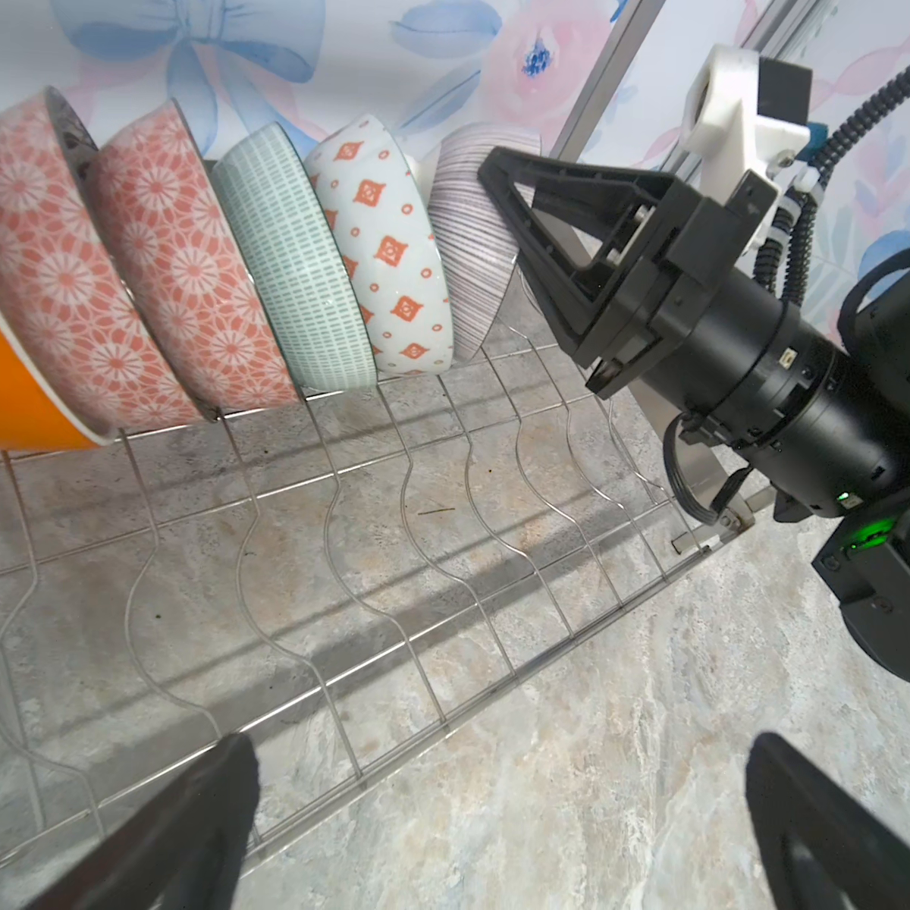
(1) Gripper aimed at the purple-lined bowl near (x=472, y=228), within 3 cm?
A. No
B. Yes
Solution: A
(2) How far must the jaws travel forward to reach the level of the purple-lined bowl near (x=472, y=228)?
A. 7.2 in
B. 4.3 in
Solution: A
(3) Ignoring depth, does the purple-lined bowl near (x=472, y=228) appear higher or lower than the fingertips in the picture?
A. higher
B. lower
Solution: A
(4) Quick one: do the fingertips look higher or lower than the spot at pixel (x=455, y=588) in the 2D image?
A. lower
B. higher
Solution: A
